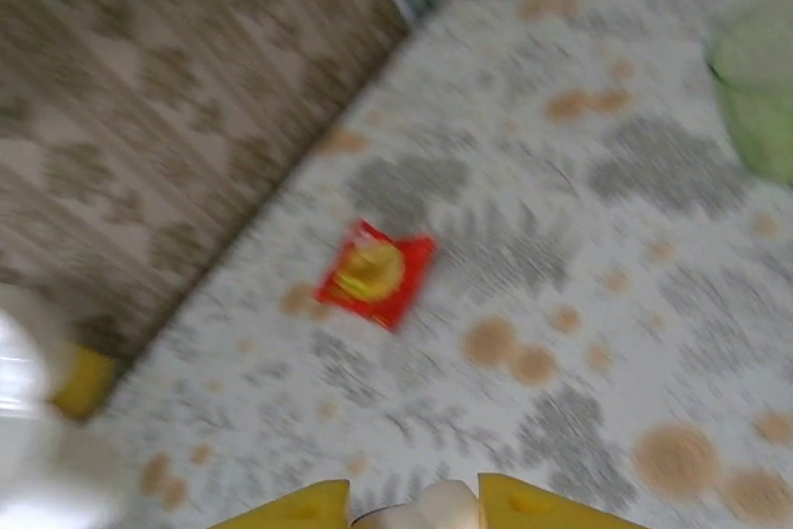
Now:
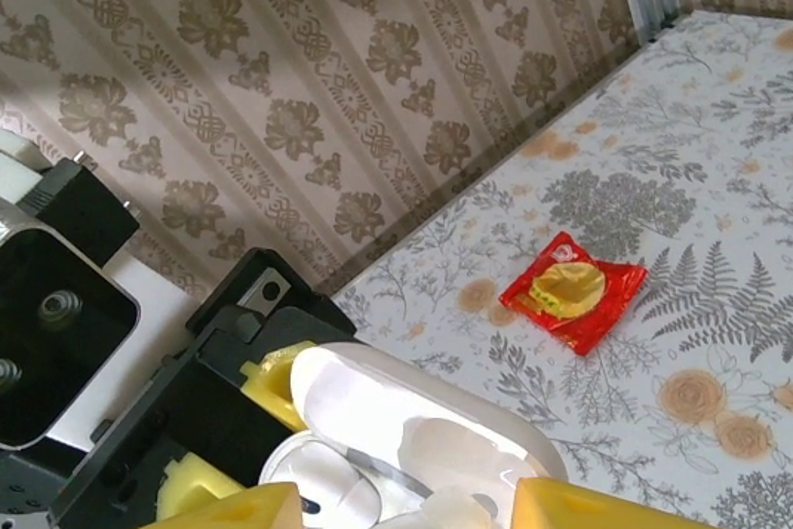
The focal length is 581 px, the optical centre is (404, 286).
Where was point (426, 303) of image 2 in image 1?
[251, 318]
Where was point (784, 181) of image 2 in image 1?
[538, 134]
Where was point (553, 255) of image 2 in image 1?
[356, 244]
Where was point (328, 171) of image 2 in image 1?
[128, 208]
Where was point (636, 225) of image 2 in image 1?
[425, 200]
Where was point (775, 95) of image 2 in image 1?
[522, 60]
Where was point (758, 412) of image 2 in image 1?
[542, 342]
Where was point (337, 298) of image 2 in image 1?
[166, 336]
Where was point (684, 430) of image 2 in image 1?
[485, 374]
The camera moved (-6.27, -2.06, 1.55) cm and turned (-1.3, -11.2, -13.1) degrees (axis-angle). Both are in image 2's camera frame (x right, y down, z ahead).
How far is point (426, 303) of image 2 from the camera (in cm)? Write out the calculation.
Match in image 1: (251, 318)
Lens distortion: small
Without the rotation = (251, 318) rotated by (1.3, 11.2, 13.1) degrees = (365, 282)
Disparity in x = 365 − 426 = -61 px
Pixels from centre = 365 − 404 = -39 px
Depth = (focal length × move right − pixels from centre × move ahead) ÷ disparity = (581 × (-6.27) − (-39) × 1.55) ÷ (-61) = (-3642.87 − (-60.45)) ÷ (-61) = -3582.42 ÷ (-61) = 58.7 cm
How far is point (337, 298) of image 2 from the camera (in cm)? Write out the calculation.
Match in image 1: (166, 336)
Lens distortion: small
Without the rotation = (166, 336) rotated by (1.3, 11.2, 13.1) degrees = (286, 281)
Disparity in x = 286 − 337 = -51 px
Pixels from centre = 286 − 404 = -118 px
Depth = (focal length × move right − pixels from centre × move ahead) ÷ disparity = (581 × (-6.27) − (-118) × 1.55) ÷ (-51) = (-3642.87 − (-182.9)) ÷ (-51) = -3459.97 ÷ (-51) = 67.8 cm
